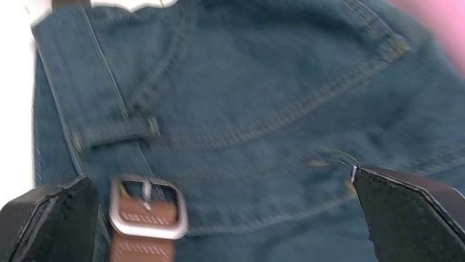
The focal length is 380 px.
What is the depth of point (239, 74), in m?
0.246
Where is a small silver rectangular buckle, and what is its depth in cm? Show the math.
Position in the image: (174, 231)
Edge pixels: (110, 203), (186, 211)
Span in the image = √((186 - 110)² + (211 - 203)²) = 76 px
Real span ≈ 3.6 cm
Depth = focal length · real span / span in the image = 380 · 3.6 / 76 = 18.0 cm
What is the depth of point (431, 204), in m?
0.071
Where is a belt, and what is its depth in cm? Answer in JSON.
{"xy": [149, 226], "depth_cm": 16.7}
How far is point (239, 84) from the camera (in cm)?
24.4
